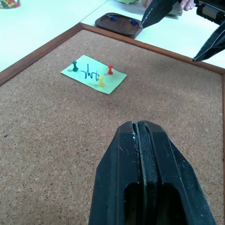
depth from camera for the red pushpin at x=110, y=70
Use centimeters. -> 25.5 cm
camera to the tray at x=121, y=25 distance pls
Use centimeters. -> 36.5 cm
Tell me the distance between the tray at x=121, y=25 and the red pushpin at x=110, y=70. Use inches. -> 6.4 in
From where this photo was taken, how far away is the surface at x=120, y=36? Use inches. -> 13.1 in
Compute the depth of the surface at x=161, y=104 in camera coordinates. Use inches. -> 9.0 in
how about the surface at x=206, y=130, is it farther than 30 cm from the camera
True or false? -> false
